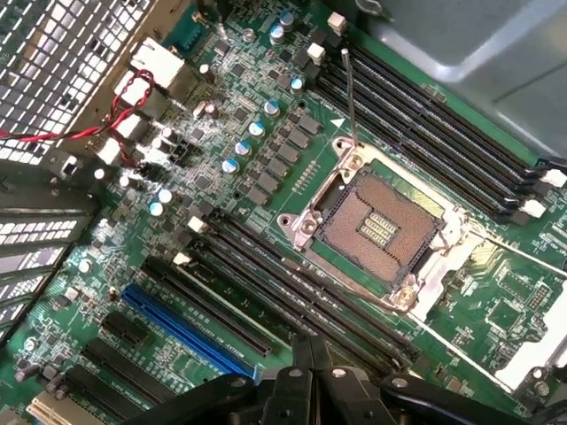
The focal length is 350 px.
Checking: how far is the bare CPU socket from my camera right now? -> 208 mm
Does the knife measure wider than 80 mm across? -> No knife in view, so I can't say.
